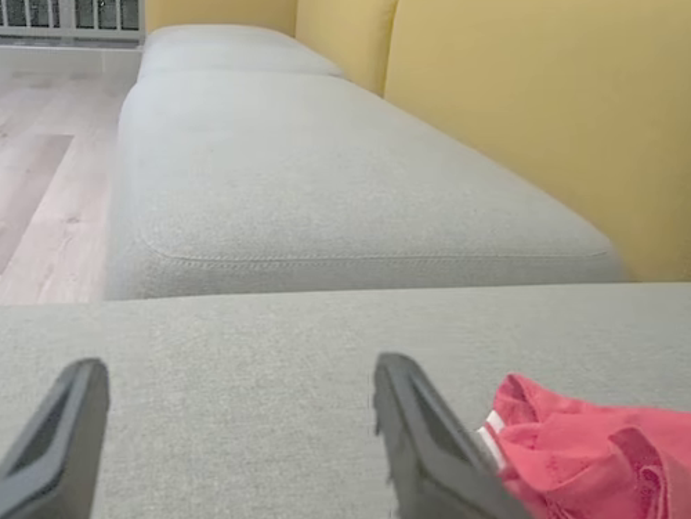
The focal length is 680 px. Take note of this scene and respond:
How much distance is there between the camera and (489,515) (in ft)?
0.246

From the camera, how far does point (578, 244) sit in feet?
2.576

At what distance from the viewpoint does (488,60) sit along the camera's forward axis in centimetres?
121.5

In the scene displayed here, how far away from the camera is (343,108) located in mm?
1236

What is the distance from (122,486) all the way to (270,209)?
1.512 ft

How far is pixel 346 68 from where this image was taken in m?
2.020

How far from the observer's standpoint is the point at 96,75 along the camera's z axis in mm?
3521

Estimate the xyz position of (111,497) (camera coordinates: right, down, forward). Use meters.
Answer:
(-0.100, 0.102, 0.272)

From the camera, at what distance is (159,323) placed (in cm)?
43.4

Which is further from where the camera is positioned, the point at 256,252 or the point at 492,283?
the point at 492,283

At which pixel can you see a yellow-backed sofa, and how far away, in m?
[664, 68], 0.813 m

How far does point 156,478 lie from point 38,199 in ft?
5.295

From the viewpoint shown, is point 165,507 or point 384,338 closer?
point 165,507

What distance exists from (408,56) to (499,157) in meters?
0.527

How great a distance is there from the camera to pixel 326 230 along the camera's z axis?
2.284ft

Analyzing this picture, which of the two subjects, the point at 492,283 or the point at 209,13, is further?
the point at 209,13

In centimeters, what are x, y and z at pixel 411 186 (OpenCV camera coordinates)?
(7.3, -8.4, 81.7)

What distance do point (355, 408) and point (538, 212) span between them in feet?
1.758
